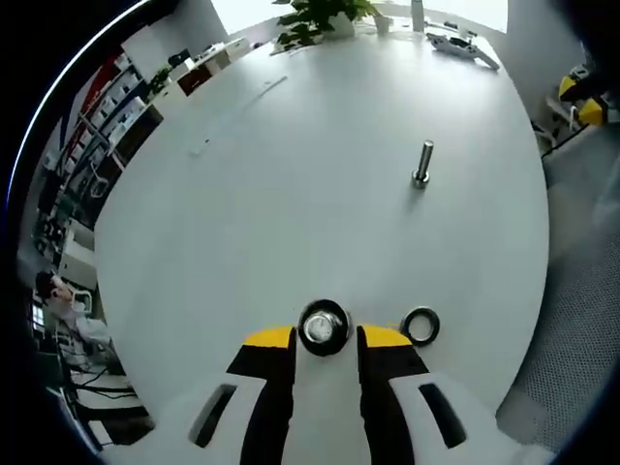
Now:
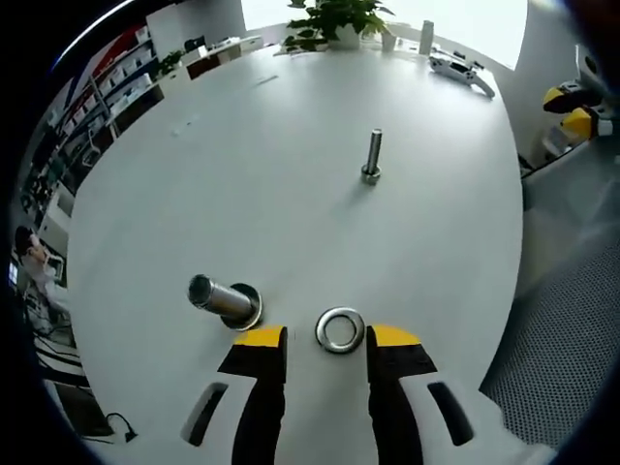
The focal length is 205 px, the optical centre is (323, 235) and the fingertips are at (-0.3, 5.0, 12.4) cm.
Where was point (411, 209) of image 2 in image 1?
[459, 208]
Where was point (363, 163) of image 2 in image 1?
[412, 169]
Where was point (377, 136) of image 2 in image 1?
[428, 147]
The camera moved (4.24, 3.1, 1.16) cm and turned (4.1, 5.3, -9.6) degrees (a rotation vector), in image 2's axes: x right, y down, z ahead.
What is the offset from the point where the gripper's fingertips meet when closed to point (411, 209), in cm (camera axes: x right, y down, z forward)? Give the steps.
In image 1: (459, 208)
Lens distortion: large, but it has little effect on this depth
Without the rotation = (459, 208) rotated by (-4.1, -5.3, 9.6) degrees = (434, 244)
Shift in y = 244 - 209 = 35 px
Pixels from centre = 244 - 235 = 9 px
Depth = (focal length · move down - pixels from centre · move ahead) / shift = (205 · 3.1 - 9 · 1.16) / 35 = (635.5 - 10.44) / 35 = 625.06 / 35 = 17.9 cm
Right of the camera ≈ 8.2 cm
Down from the camera ≈ -2.5 cm
Offset = (right, down, depth) - fingertips = (8.2, -2.5, 17.9) - (-0.3, 5.0, 12.4) = (8.5, -7.5, 5.5) cm
Is that point where the fingertips would close? no
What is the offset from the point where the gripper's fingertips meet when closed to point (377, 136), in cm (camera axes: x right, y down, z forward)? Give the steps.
In image 1: (428, 147)
Lens distortion: large, but it has little effect on this depth
Without the rotation = (428, 147) rotated by (-4.1, -5.3, 9.6) degrees = (414, 183)
Shift in y = 183 - 136 = 47 px
Pixels from centre = 183 - 235 = -52 px
Depth = (focal length · move down - pixels from centre · move ahead) / shift = (205 · 3.1 - (-52) · 1.16) / 47 = (635.5 - (-60.32)) / 47 = 695.82 / 47 = 14.8 cm
Right of the camera ≈ 4.3 cm
Down from the camera ≈ -8.1 cm
Offset = (right, down, depth) - fingertips = (4.3, -8.1, 14.8) - (-0.3, 5.0, 12.4) = (4.6, -13.1, 2.4) cm
Is that point where the fingertips would close? no
